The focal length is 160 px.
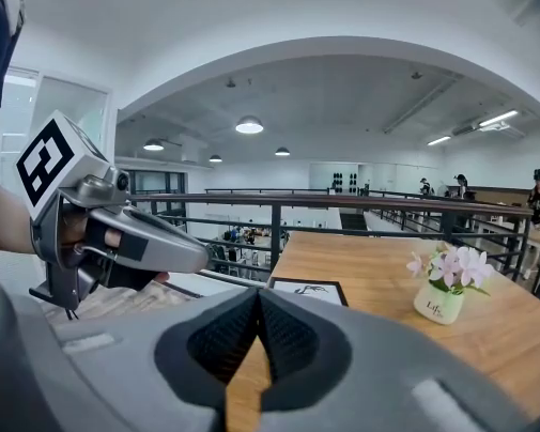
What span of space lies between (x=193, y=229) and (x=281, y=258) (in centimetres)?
602.1

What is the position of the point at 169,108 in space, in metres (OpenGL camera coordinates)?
(-2.528, 2.748, -3.170)

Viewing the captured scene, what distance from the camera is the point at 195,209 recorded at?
20.918 feet

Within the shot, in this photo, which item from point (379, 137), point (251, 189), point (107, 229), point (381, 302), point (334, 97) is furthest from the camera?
point (251, 189)

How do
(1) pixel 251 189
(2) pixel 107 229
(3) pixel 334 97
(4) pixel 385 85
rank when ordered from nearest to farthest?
(2) pixel 107 229
(4) pixel 385 85
(3) pixel 334 97
(1) pixel 251 189

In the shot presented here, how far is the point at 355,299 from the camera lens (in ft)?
1.260

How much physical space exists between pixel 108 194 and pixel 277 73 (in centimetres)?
362.8

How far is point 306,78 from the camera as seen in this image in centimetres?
263.2

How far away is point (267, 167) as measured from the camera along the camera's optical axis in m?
6.136

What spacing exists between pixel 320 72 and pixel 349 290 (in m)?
3.650

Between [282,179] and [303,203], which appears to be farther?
[282,179]

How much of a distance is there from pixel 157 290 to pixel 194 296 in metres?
0.446

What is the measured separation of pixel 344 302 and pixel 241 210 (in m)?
6.369

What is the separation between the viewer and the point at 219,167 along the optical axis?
21.259 ft

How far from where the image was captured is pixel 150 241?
0.104m

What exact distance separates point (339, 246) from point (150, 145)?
4619 millimetres

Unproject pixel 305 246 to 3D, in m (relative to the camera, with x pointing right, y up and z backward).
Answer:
(0.171, -0.147, -0.769)

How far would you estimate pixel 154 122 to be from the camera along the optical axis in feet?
11.865

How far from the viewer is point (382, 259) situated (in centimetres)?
60.7

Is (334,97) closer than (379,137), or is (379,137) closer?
(334,97)

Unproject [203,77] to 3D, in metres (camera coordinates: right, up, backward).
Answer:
(-0.615, 1.333, -1.169)

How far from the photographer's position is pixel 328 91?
3.008 meters

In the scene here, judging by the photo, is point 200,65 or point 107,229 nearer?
point 107,229
